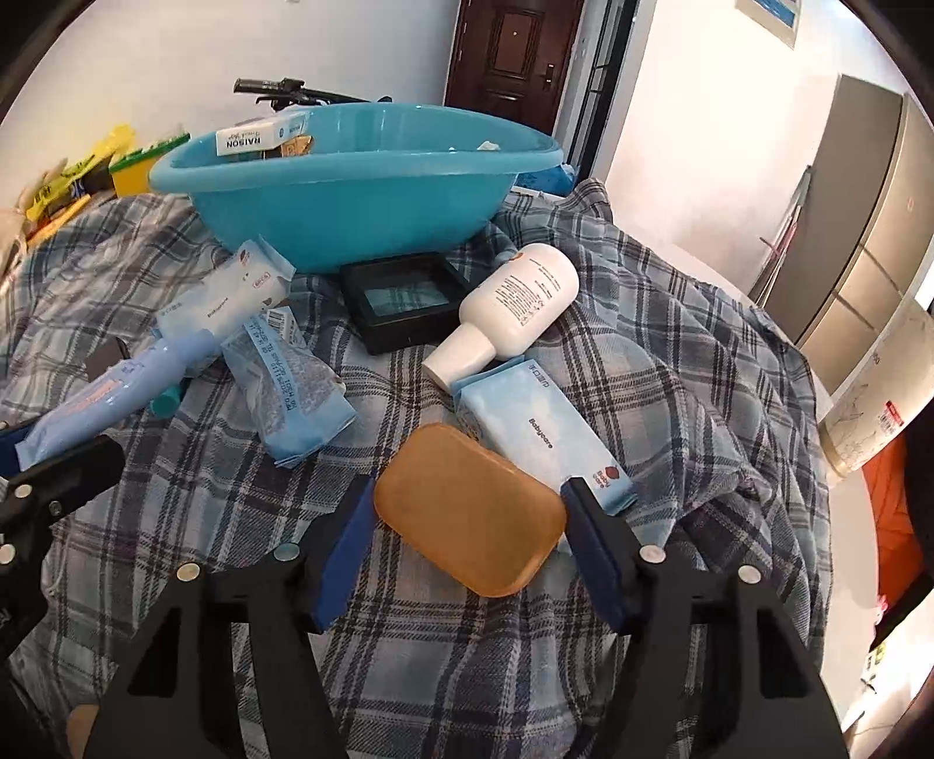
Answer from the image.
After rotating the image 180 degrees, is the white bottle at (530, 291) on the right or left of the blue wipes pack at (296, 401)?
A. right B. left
B

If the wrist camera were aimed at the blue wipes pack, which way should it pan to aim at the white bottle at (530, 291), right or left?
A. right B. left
A

